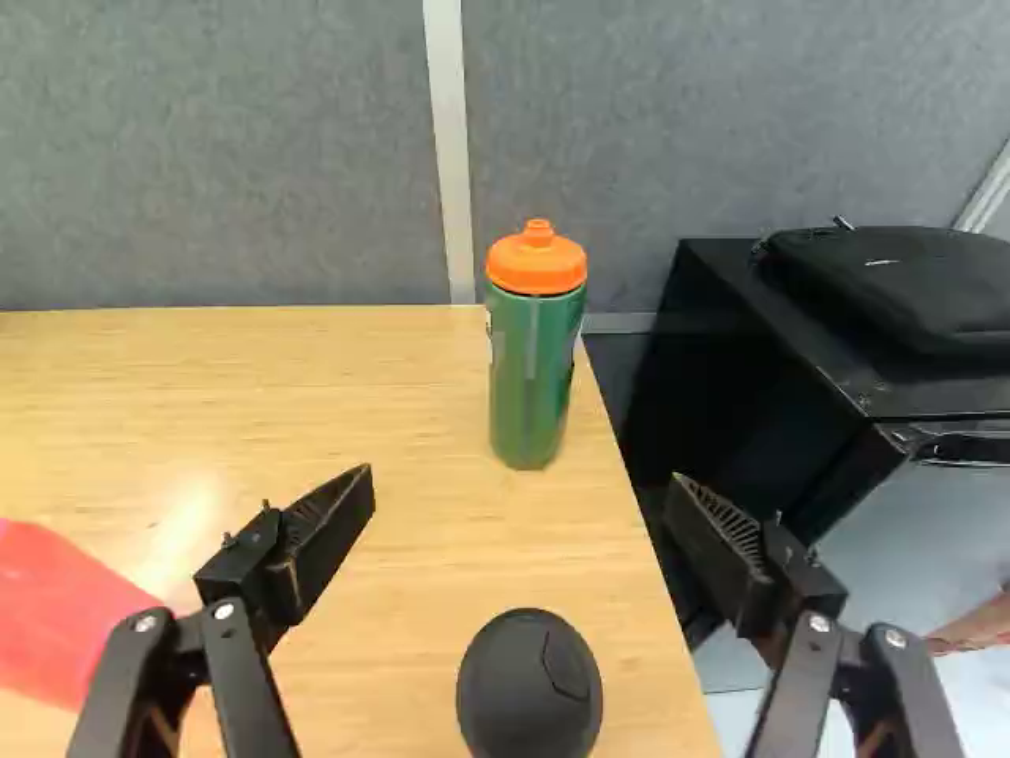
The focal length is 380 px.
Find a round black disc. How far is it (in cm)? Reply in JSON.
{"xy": [532, 689], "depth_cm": 23.7}
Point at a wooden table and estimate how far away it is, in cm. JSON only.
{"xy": [363, 381], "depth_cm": 47.1}
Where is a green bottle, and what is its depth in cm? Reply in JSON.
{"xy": [535, 360], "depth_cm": 28.3}
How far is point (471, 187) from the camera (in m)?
0.536
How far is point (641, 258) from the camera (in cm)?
62.5
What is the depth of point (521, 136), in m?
0.499
